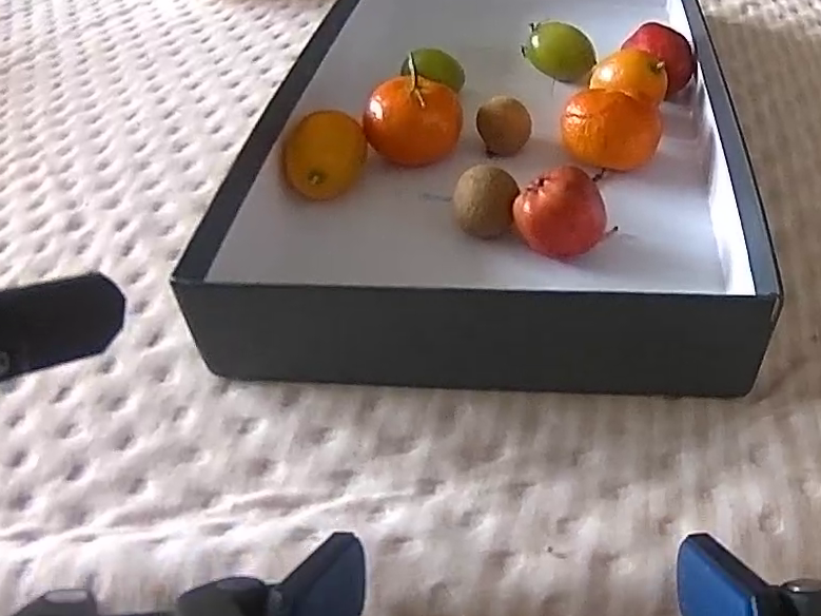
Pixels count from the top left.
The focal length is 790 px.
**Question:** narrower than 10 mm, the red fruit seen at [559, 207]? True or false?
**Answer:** false

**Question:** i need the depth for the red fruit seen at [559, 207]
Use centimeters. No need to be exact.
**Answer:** Close to 25 cm.

